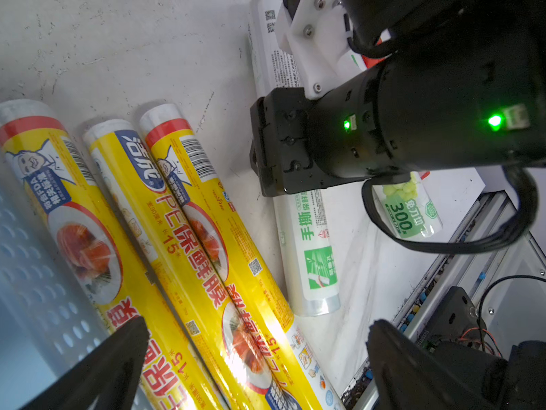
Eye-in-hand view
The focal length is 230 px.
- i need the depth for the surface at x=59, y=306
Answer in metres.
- approximately 0.133 metres
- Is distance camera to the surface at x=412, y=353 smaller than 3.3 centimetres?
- no
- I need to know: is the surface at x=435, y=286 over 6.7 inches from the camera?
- yes
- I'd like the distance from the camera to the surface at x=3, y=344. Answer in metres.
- approximately 0.153 metres
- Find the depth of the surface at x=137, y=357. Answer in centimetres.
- approximately 8.5 centimetres
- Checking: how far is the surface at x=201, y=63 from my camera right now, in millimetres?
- approximately 245 millimetres
